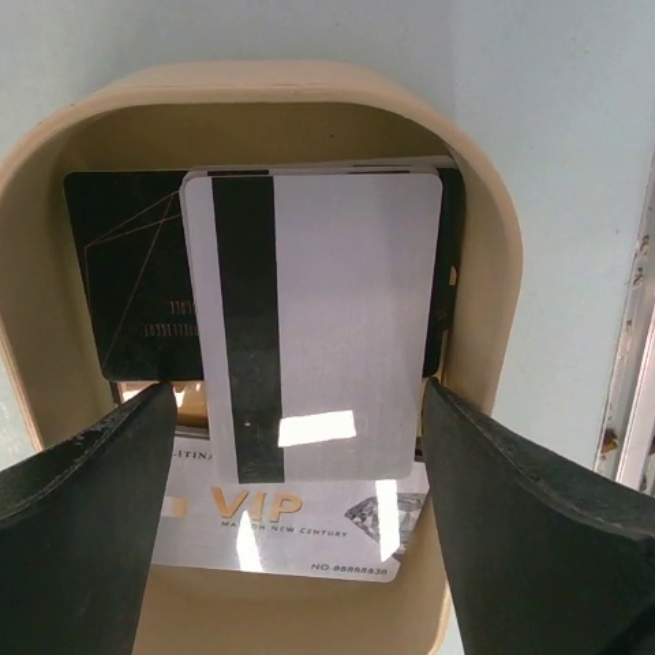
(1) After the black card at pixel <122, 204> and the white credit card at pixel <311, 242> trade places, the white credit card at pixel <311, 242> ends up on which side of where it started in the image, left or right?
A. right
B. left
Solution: B
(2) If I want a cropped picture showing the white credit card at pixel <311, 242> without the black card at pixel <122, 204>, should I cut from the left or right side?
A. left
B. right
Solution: A
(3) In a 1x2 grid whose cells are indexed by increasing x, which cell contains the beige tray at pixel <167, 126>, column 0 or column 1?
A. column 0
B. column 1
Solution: A
